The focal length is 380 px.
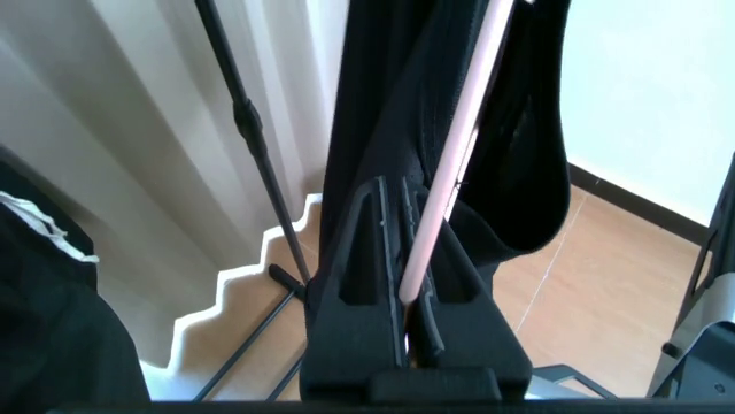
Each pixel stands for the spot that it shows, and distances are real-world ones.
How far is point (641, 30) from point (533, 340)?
0.876m

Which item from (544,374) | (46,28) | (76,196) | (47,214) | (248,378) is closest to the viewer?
(47,214)

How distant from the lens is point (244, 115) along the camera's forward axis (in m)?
0.482

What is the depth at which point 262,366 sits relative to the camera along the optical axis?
3.447ft

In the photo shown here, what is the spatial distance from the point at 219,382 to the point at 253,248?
1.237 ft

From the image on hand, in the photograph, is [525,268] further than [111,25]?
Yes

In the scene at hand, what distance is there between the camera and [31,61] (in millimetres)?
474

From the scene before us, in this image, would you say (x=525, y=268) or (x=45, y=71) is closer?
(x=45, y=71)

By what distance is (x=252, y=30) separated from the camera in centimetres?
70.6

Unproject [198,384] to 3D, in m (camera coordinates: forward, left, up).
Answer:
(1.025, 0.452, -0.490)

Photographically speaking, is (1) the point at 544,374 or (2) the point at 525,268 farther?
(2) the point at 525,268

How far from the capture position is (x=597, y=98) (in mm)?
1128

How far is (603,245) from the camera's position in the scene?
49.40 inches

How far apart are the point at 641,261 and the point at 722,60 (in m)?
0.624

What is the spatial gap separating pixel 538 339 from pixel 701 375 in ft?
2.814

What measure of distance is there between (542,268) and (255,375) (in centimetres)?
94.2

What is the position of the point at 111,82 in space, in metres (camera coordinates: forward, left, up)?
(0.559, 0.375, 0.186)

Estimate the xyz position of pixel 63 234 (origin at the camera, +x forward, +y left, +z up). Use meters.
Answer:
(0.391, 0.313, -0.029)

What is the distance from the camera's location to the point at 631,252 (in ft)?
4.060

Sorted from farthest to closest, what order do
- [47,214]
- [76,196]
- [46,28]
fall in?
[76,196]
[46,28]
[47,214]

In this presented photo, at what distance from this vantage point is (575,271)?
3.949 feet

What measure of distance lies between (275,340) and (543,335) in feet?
2.582

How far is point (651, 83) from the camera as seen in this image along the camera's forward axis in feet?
3.323
